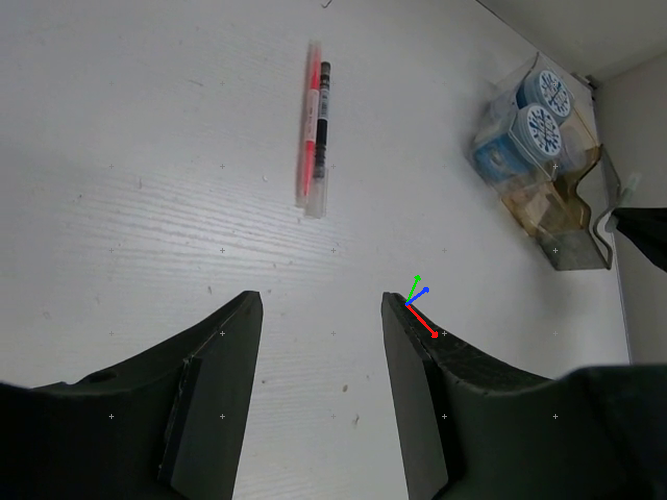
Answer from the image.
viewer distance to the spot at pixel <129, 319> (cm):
23.8
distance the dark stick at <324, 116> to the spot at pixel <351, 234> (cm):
10.4
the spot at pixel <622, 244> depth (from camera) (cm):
72.9
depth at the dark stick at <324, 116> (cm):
34.6
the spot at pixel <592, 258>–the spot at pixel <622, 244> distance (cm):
31.3
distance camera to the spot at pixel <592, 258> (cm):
49.4
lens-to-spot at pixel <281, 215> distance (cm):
31.1
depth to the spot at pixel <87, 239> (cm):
23.2
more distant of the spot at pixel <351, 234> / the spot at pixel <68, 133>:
spot at pixel <351, 234>
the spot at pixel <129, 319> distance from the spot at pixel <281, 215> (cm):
12.8
